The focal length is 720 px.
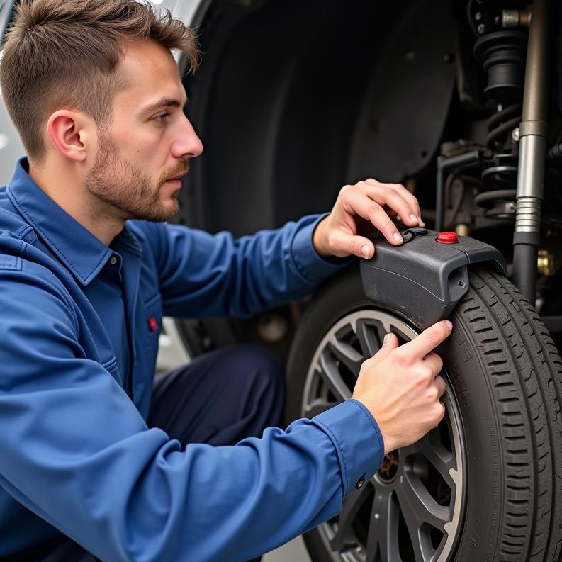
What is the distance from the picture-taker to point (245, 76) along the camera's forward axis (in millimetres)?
1585

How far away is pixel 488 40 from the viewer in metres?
1.12

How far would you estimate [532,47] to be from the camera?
104cm

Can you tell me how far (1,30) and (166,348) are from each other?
4.57 ft

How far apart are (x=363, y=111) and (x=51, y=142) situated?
763 millimetres

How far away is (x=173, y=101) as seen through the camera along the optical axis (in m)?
1.15

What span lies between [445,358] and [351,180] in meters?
0.76

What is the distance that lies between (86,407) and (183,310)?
735 mm

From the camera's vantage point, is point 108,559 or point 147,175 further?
point 147,175

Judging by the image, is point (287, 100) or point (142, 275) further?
point (287, 100)

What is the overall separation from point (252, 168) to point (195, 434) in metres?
0.63

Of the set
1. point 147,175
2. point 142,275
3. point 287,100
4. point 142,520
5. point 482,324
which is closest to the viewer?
point 142,520

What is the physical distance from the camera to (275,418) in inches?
55.8

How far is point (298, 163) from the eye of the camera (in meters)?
1.68

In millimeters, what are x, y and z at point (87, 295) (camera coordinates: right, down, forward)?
(-309, 24, 1159)

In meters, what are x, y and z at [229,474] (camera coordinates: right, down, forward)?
(-0.06, 0.22, 0.84)

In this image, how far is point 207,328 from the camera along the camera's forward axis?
5.54ft

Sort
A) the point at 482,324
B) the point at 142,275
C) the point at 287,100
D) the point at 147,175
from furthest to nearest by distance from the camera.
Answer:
the point at 287,100 → the point at 142,275 → the point at 147,175 → the point at 482,324

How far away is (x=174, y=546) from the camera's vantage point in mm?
789

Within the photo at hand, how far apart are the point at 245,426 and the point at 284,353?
0.38m

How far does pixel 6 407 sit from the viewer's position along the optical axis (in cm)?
81

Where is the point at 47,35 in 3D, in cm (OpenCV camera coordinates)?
(-37, -39, 115)

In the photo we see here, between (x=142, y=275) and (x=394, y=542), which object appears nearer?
(x=394, y=542)
